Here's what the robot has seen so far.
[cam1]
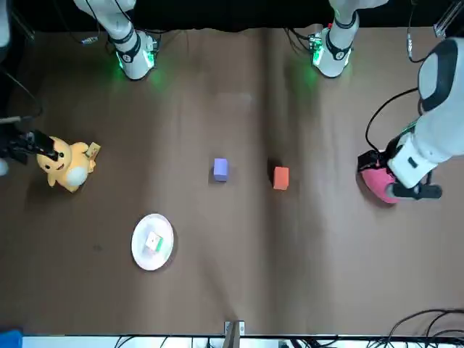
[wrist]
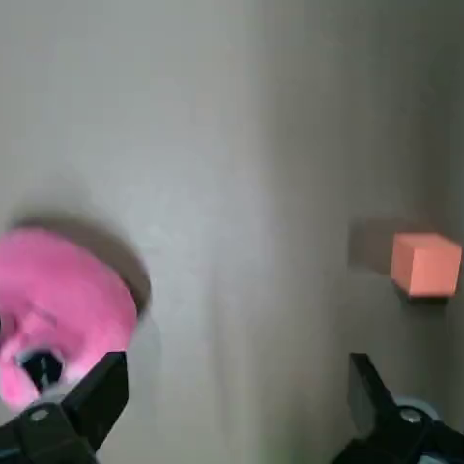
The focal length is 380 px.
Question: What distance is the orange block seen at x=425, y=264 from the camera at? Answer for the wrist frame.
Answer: 45.6 cm

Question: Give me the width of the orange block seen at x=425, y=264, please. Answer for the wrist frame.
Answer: 8.6 cm

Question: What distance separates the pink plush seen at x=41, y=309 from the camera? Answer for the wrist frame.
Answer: 37.7 cm

